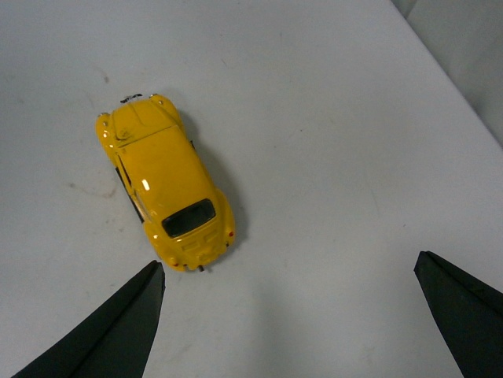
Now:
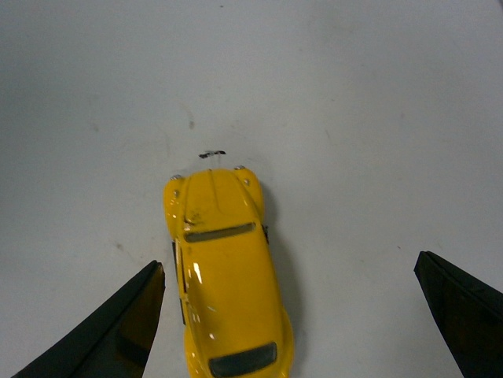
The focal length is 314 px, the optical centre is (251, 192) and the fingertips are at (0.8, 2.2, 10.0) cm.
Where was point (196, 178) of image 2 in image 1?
[118, 109]
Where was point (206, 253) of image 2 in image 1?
[137, 148]
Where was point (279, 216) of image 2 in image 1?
[199, 130]
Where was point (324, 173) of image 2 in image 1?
[228, 90]
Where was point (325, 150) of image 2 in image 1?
[224, 73]
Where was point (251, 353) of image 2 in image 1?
[193, 211]
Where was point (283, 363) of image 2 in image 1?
[225, 221]
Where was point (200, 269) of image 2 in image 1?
[136, 161]
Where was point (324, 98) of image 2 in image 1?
[213, 34]
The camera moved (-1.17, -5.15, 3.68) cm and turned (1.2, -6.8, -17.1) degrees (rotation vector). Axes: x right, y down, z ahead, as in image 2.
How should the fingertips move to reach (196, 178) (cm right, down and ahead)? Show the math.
In image 1: (118, 109)
Lens distortion: small
Corrected for the turn = (118, 109) rotated by (-1.2, 6.8, 17.1) degrees = (188, 90)
Parallax in y = 90 − 178 = -88 px
Pixels from centre = 90 − 192 = -102 px
Depth = (focal length × move down − pixels from centre × move ahead) / parallax = (314 × (-5.15) − (-102) × 3.68) / (-88) = (-1617.1 − (-375.36)) / (-88) = -1241.74 / (-88) = 14.1 cm
Right of the camera = (x − centre x) × depth / focal length = (196 − 251) × 14.1 / 314 = -2.5 cm
Down from the camera = (y − centre y) × depth / focal length = (178 − 192) × 14.1 / 314 = -0.6 cm
Offset = (right, down, depth) − fingertips = (-2.5, -0.6, 14.1) − (0.8, 2.2, 10.0) = (-3.3, -2.8, 4.1) cm
If I closed now, would that point be between the fingertips? no
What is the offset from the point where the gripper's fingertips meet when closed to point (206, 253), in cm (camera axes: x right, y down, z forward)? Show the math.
In image 1: (137, 148)
Lens distortion: small
Corrected for the turn = (137, 148) rotated by (-1.2, 6.8, 17.1) degrees = (194, 131)
Parallax in y = 131 − 253 = -122 px
Pixels from centre = 131 − 192 = -61 px
Depth = (focal length × move down − pixels from centre × move ahead) / parallax = (314 × (-5.15) − (-61) × 3.68) / (-122) = (-1617.1 − (-224.48)) / (-122) = -1392.62 / (-122) = 11.4 cm
Right of the camera = (x − centre x) × depth / focal length = (206 − 251) × 11.4 / 314 = -1.6 cm
Down from the camera = (y − centre y) × depth / focal length = (253 − 192) × 11.4 / 314 = 2.2 cm
Offset = (right, down, depth) − fingertips = (-1.6, 2.2, 11.4) − (0.8, 2.2, 10.0) = (-2.4, 0.0, 1.4) cm
If I closed now, would that point be between the fingertips? maybe
